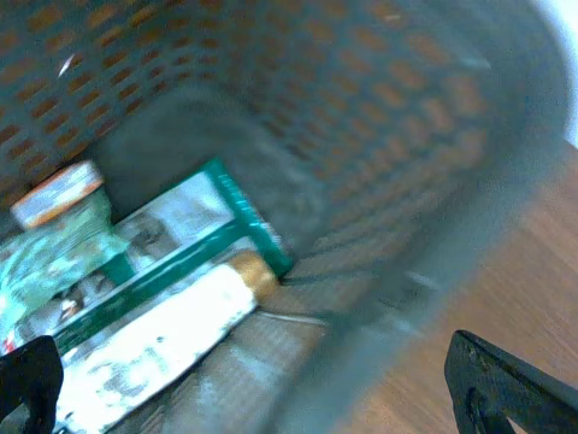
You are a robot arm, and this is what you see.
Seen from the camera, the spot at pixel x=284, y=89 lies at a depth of 0.354 m.
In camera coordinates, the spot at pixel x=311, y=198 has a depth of 0.424 m.
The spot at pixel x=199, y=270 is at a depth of 0.368 m.
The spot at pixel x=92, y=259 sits 0.333 m from the camera.
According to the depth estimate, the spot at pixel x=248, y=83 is 0.382 m from the camera.
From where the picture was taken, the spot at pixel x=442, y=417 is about 0.421 m away.
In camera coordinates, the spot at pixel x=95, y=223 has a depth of 0.344 m.
